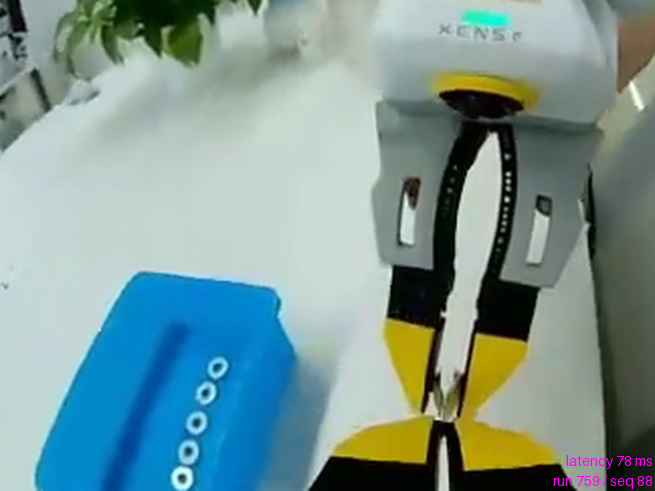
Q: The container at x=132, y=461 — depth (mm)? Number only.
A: 230
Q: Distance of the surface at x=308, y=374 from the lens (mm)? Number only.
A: 257
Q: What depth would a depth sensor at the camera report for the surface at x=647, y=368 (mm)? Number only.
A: 195
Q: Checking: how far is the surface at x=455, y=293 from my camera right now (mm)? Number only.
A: 275
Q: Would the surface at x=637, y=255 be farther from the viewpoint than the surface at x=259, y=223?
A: no
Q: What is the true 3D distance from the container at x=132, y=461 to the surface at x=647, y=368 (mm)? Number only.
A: 325
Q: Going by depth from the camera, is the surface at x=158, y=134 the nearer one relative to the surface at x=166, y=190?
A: no
